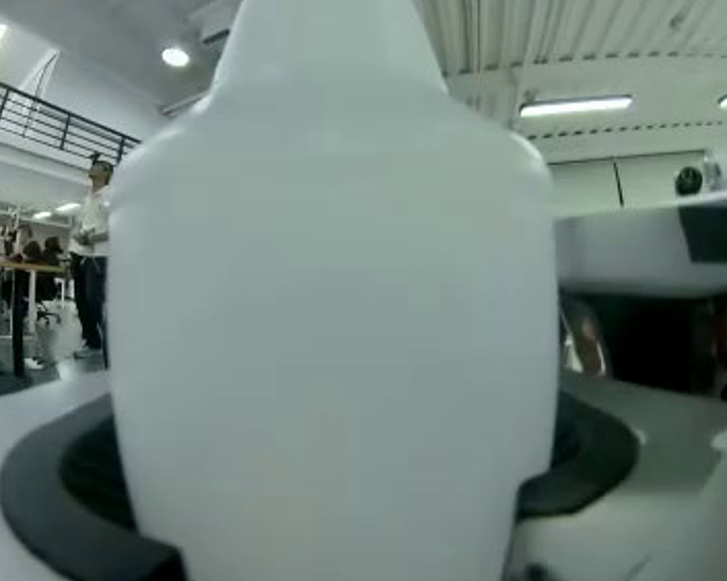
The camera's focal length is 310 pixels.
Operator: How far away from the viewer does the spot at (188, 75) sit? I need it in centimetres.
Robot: 492 cm
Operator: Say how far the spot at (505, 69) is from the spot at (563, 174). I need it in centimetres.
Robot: 241 cm
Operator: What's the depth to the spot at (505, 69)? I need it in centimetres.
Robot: 218 cm
